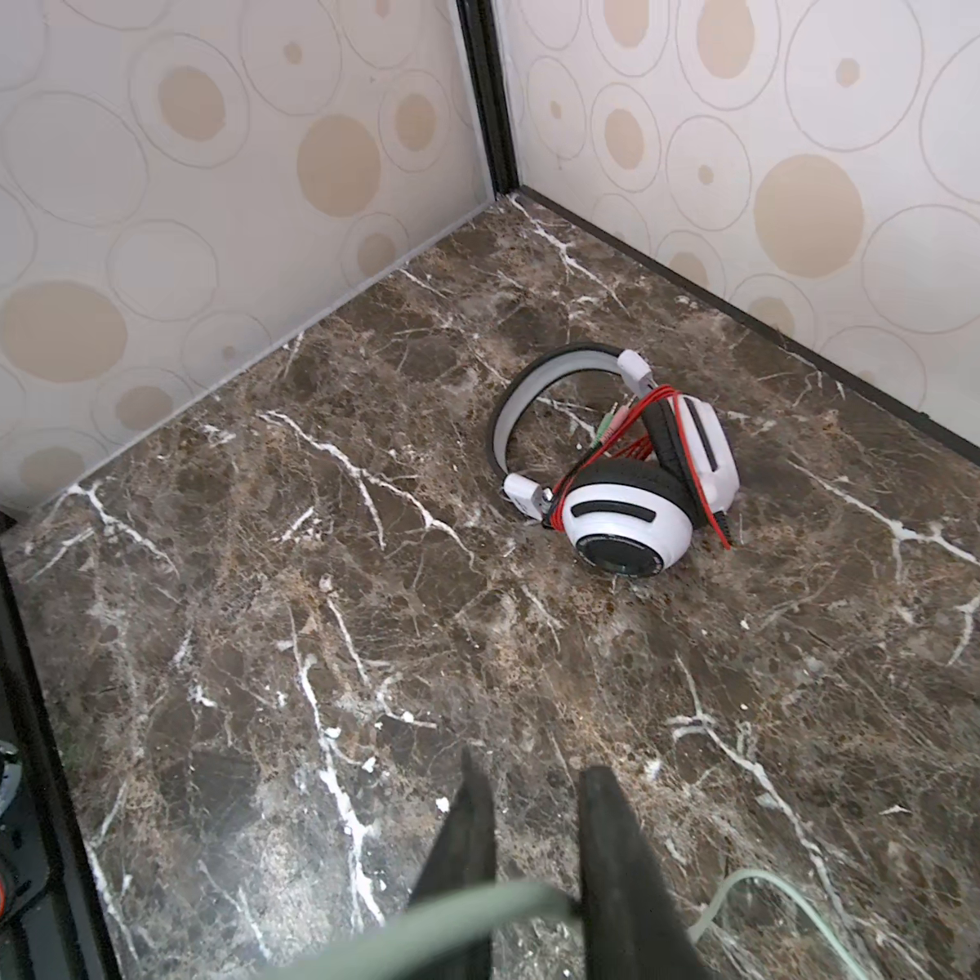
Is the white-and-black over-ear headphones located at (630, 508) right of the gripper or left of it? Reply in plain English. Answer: Confirmed: right.
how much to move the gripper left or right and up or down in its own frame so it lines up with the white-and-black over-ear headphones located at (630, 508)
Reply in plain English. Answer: The sideways and vertical offset from the gripper's axis to the white-and-black over-ear headphones located at (630, 508) is 6.6 centimeters to the right and 9.6 centimeters down.
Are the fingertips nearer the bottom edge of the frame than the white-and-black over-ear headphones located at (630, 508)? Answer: Yes.
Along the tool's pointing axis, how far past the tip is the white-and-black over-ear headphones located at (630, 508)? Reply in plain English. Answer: The white-and-black over-ear headphones located at (630, 508) are 26.6 centimeters ahead.
